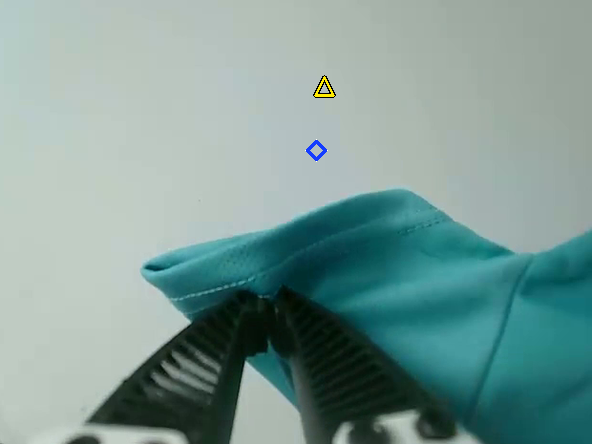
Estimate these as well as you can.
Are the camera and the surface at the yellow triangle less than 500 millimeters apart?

Yes

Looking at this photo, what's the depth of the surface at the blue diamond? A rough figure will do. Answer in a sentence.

Its depth is about 321 millimeters.

